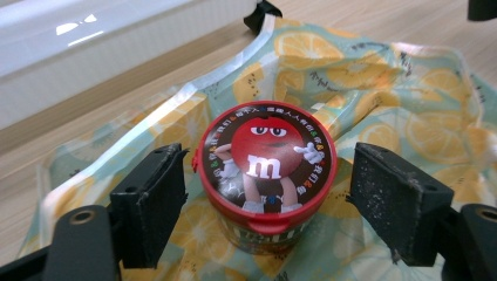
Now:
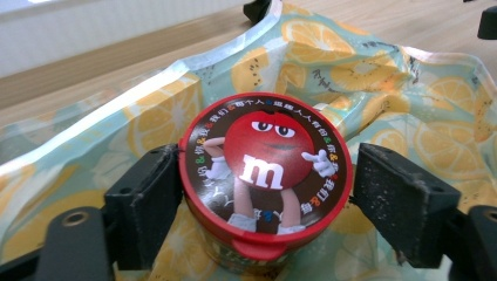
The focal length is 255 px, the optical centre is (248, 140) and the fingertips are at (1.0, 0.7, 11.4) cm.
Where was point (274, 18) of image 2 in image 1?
[268, 33]
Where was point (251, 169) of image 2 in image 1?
[254, 166]
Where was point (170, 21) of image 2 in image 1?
[178, 43]
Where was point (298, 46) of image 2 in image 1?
[289, 58]
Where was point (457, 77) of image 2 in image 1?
[447, 69]
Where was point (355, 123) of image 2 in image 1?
[349, 120]
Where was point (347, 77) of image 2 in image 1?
[343, 76]
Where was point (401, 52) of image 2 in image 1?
[391, 48]
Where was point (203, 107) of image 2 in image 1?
[211, 119]
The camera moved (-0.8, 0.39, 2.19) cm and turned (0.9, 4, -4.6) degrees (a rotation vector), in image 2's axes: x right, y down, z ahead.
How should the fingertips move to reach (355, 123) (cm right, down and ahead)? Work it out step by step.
Same point in image 1: (349, 120)
Lens distortion: small
With the camera's turn undone = (349, 120) rotated by (-0.9, -4, 4.6) degrees = (330, 132)
Parallax in x = 330 - 355 = -25 px
Pixels from centre = 330 - 248 = 82 px
Depth = (focal length * move right - pixels from centre * move ahead) / parallax = (255 * (-0.8) - 82 * 2.19) / (-25) = (-204 - 179.58) / (-25) = -383.58 / (-25) = 15.3 cm
Right of the camera = (x - centre x) * depth / focal length = (355 - 248) * 15.3 / 255 = 6.4 cm
Down from the camera = (y - centre y) * depth / focal length = (123 - 140) * 15.3 / 255 = -1.0 cm
Offset = (right, down, depth) - fingertips = (6.4, -1.0, 15.3) - (1.0, 0.7, 11.4) = (5.4, -1.7, 3.9) cm
Is that point where the fingertips would close? no
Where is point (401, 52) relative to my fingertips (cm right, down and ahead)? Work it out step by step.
Same point in image 1: (391, 48)
Lens distortion: small
With the camera's turn undone = (391, 48) rotated by (-0.9, -4, 4.6) degrees = (374, 66)
Parallax in x = 374 - 401 = -27 px
Pixels from centre = 374 - 248 = 126 px
Depth = (focal length * move right - pixels from centre * move ahead) / parallax = (255 * (-0.8) - 126 * 2.19) / (-27) = (-204 - 275.94) / (-27) = -479.94 / (-27) = 17.8 cm
Right of the camera ≈ 10.8 cm
Down from the camera ≈ -6.3 cm
Offset = (right, down, depth) - fingertips = (10.8, -6.3, 17.8) - (1.0, 0.7, 11.4) = (9.8, -7.0, 6.4) cm
Is that point where the fingertips would close? no
